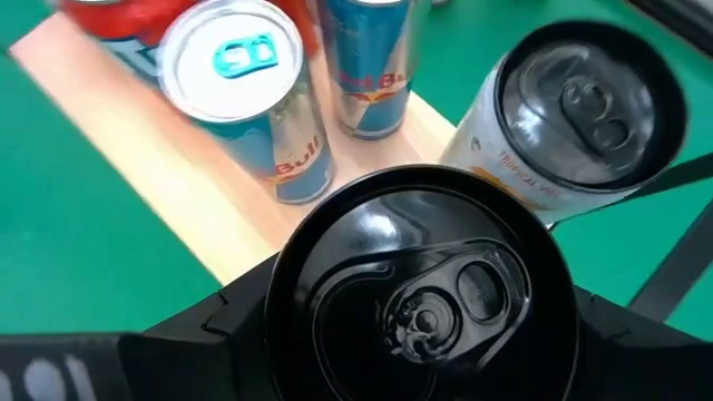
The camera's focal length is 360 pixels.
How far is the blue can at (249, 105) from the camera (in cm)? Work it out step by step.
Actual span ≈ 4.7 cm
Edges: (218, 140), (302, 49)
Apparent span = sqrt((302 - 218)^2 + (140 - 49)^2) = 124 px
Depth = focal length * actual span / apparent span = 360 * 4.7 / 124 = 13.6 cm
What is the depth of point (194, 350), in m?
0.052
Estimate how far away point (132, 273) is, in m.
0.289
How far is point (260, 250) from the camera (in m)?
0.249
